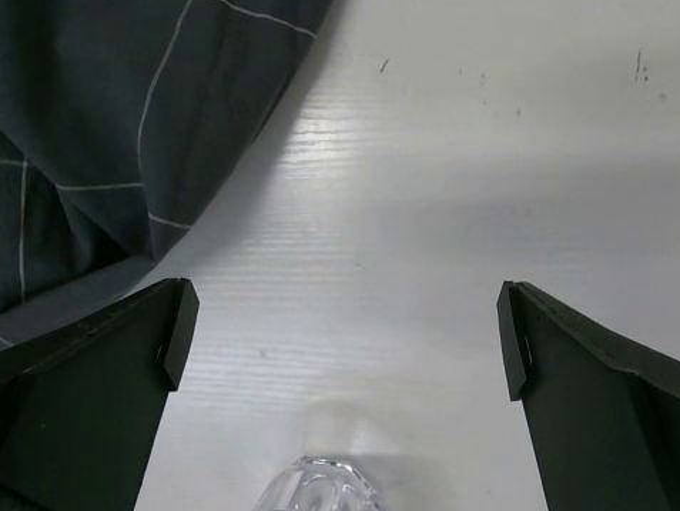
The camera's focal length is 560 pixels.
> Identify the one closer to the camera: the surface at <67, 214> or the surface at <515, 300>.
Weighing the surface at <67, 214> against the surface at <515, 300> for camera distance, the nearer is the surface at <515, 300>.
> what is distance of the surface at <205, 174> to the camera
From the lens, the surface at <205, 174> is about 23.3 cm away.
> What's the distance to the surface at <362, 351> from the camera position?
Looking through the camera, the surface at <362, 351> is about 29.3 cm away.
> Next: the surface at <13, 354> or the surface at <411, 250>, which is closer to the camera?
Between the surface at <13, 354> and the surface at <411, 250>, the one more in the foreground is the surface at <13, 354>.
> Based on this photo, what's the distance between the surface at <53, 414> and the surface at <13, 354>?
The straight-line distance between the surface at <53, 414> and the surface at <13, 354> is 1.4 cm.
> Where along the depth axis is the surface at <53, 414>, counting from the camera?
Seen from the camera, the surface at <53, 414> lies at a depth of 9.3 cm.
